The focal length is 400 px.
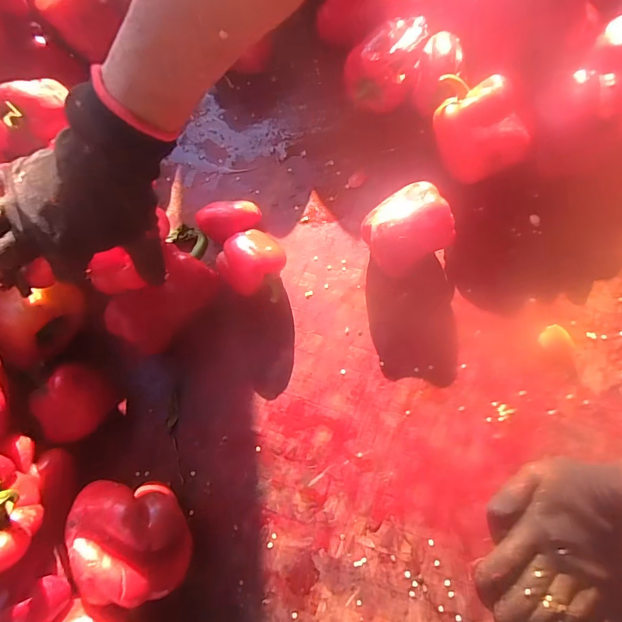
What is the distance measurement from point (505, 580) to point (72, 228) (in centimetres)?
45.0

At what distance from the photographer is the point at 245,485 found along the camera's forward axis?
389mm

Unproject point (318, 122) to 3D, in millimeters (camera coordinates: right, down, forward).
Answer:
(10, -234, 492)

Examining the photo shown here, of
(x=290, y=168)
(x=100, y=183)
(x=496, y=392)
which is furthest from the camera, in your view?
(x=290, y=168)

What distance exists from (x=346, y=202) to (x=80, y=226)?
291 mm

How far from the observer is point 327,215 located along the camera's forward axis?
0.461m

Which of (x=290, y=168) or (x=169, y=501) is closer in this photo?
(x=169, y=501)

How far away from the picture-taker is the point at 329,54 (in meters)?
0.504

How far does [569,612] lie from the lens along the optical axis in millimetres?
340

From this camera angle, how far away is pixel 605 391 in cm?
40.3

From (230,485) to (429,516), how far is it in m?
0.195

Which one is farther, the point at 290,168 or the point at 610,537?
the point at 290,168

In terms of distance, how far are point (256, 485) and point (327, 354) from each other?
147mm

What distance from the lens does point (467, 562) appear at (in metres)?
0.367

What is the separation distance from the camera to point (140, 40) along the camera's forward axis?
214mm

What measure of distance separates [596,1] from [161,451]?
76.6 cm

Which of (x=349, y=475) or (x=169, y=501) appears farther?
(x=349, y=475)

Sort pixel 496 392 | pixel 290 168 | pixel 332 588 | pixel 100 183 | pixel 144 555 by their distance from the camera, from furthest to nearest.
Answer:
pixel 290 168 → pixel 496 392 → pixel 332 588 → pixel 144 555 → pixel 100 183

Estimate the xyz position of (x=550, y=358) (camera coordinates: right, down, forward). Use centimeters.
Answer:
(25.0, 4.9, 41.4)

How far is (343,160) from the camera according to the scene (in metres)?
0.476

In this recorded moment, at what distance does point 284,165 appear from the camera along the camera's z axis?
480mm

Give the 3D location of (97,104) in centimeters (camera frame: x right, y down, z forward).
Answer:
(-12.4, -12.0, 23.1)

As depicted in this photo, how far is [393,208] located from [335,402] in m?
0.204
